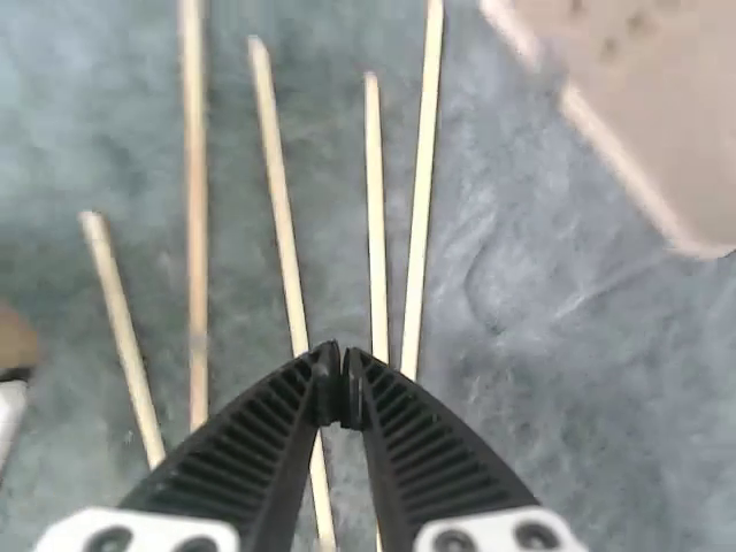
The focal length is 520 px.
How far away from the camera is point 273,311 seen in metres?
0.200

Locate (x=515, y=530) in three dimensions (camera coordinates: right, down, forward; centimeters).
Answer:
(2.2, 3.7, 7.4)

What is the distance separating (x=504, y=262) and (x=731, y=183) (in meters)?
0.077

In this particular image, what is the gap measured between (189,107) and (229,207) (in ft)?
0.136

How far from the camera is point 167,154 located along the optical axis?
0.201 meters

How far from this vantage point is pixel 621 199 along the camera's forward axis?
0.206 m

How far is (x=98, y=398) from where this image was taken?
7.73 inches

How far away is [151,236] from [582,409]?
17.9cm

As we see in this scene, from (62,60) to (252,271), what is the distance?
0.110 meters

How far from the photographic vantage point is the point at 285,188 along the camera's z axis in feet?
0.658

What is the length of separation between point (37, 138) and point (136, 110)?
0.039 metres

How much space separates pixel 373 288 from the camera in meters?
0.199

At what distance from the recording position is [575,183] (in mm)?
206

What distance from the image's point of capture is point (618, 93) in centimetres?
17.8

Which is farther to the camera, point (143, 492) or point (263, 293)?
point (263, 293)

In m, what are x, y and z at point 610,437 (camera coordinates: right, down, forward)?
(0.097, 0.065, 0.204)

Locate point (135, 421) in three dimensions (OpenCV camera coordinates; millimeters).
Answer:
(-85, 56, 196)

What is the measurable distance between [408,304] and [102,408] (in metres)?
0.121

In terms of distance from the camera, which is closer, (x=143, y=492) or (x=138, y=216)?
(x=143, y=492)

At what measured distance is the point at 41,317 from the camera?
0.646ft

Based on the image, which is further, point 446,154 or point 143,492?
point 446,154
